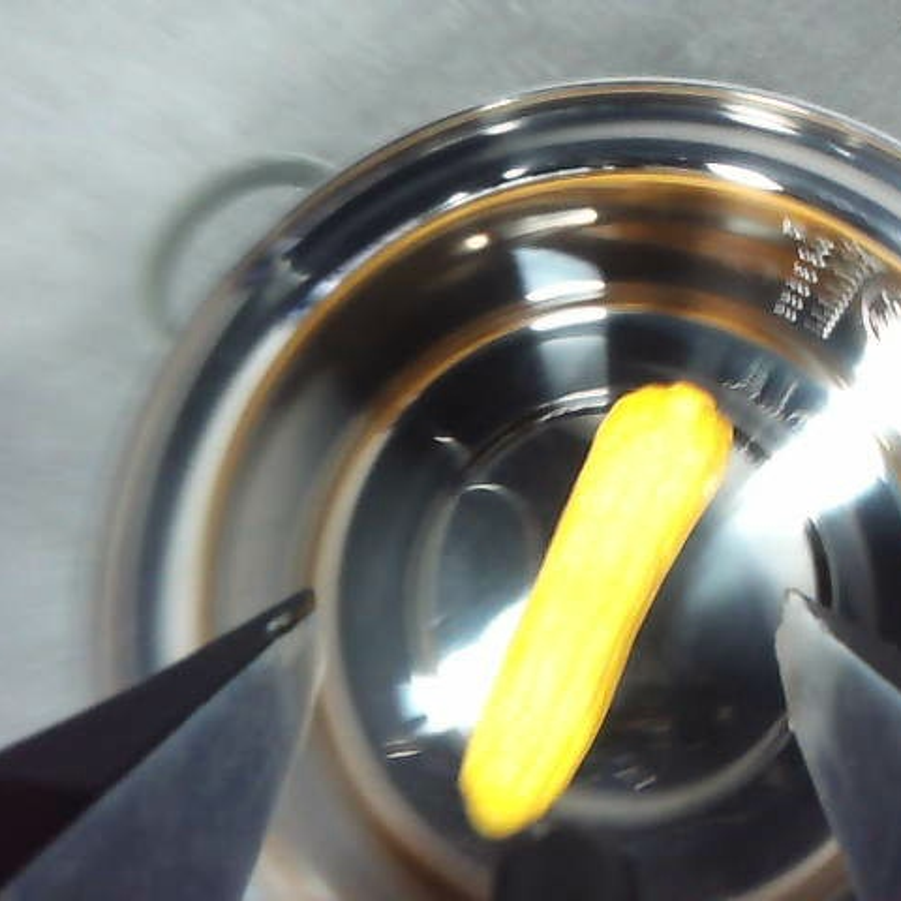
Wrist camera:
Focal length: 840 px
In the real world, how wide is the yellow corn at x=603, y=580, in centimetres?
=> 3.2
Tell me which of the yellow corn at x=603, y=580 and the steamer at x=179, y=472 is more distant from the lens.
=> yellow corn
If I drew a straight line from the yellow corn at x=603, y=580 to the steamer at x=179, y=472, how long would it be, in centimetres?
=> 11.0
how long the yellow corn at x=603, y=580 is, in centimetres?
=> 13.7
